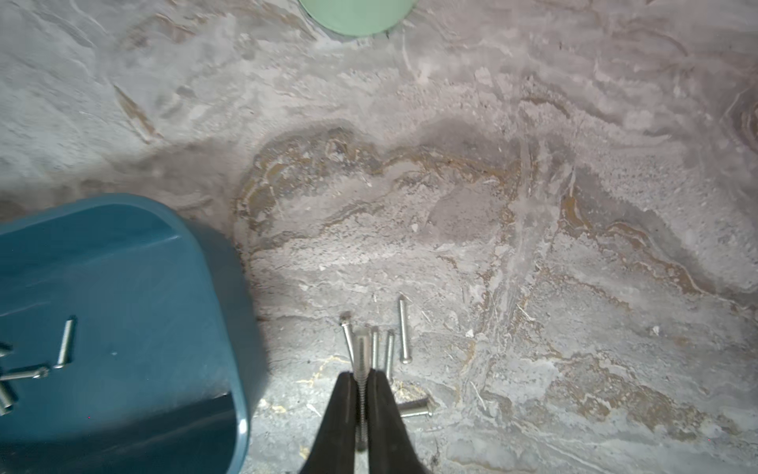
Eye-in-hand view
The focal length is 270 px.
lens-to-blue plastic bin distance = 20.3 cm
